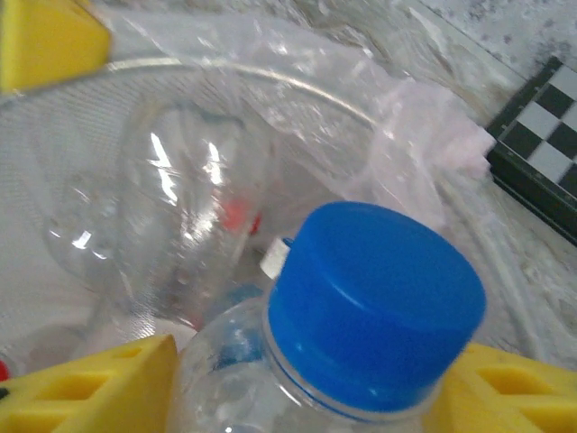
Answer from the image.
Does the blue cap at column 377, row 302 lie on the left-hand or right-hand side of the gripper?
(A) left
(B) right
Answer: B
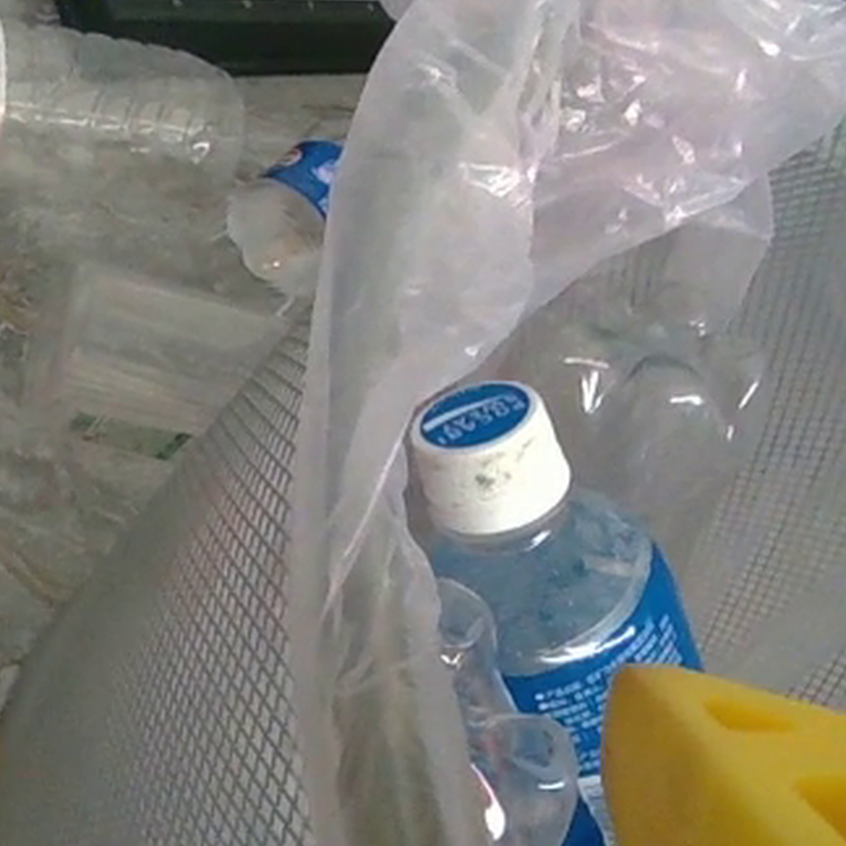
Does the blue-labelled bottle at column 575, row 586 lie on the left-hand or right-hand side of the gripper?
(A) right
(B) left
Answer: A
